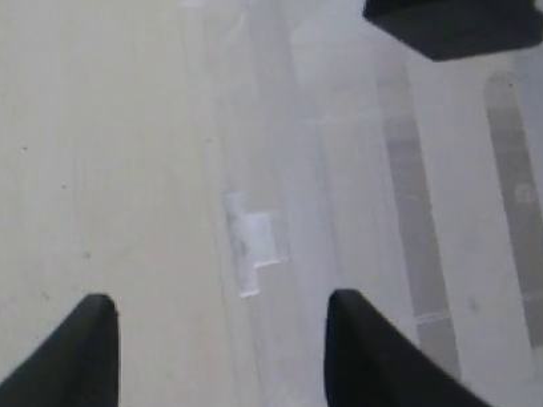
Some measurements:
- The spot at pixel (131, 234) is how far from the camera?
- It's 343 millimetres away.
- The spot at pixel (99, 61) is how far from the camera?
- It's 348 millimetres away.
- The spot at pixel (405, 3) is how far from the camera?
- It's 103 millimetres away.
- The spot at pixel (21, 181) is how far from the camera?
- It's 326 millimetres away.
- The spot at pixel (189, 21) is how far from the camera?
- It's 370 millimetres away.
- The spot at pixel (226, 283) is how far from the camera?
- It's 358 millimetres away.
